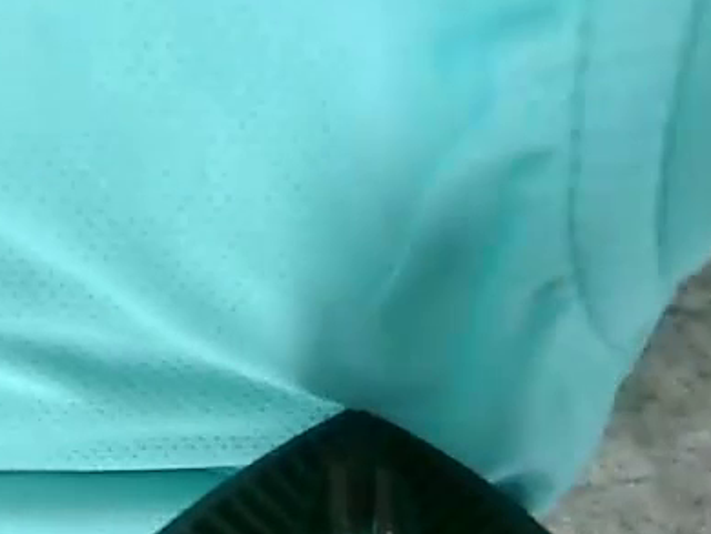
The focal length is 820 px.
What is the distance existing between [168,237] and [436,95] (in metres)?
0.039

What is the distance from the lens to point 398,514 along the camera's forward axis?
110 millimetres

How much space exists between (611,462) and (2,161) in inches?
3.56

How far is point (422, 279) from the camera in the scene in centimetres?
10.4

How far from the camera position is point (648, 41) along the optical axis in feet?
0.276

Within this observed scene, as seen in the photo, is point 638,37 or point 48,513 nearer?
point 638,37

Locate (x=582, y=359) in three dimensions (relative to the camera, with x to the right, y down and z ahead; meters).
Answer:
(0.029, 0.012, 0.103)

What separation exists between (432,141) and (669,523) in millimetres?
71

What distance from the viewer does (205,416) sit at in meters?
0.119

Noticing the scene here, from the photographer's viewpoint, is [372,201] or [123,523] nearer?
[372,201]

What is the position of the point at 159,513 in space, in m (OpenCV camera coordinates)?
(-0.031, 0.039, 0.130)

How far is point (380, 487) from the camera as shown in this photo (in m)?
0.116

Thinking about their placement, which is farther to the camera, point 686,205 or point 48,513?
point 48,513

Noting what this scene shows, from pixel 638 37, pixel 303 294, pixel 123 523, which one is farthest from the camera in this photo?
pixel 123 523

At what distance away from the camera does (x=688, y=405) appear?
0.356 ft

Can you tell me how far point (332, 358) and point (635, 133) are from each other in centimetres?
4.9

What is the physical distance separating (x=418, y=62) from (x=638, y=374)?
50mm

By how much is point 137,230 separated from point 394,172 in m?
0.034

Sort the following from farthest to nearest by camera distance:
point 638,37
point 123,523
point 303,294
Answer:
point 123,523, point 303,294, point 638,37

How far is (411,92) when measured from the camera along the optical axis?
0.094 meters

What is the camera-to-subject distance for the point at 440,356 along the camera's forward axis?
10.8 cm

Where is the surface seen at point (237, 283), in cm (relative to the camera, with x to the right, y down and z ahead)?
(-1.5, 0.2, 10.9)

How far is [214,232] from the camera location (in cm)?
10.6
